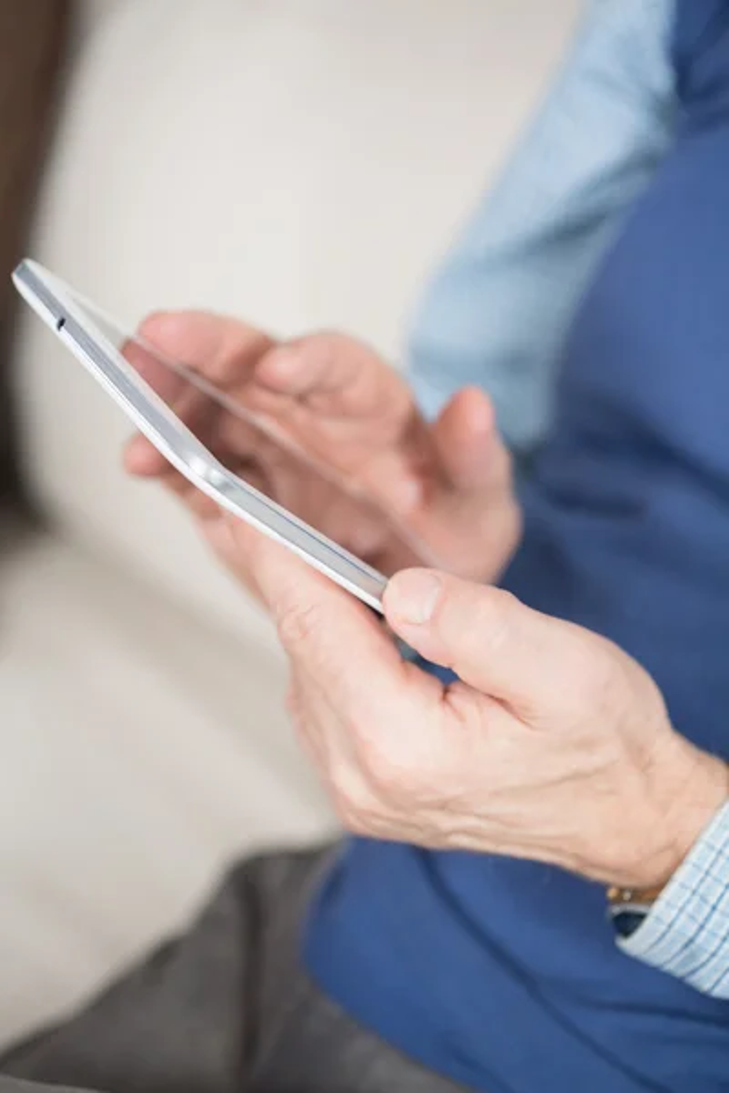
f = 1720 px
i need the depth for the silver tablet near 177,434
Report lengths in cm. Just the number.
56.9

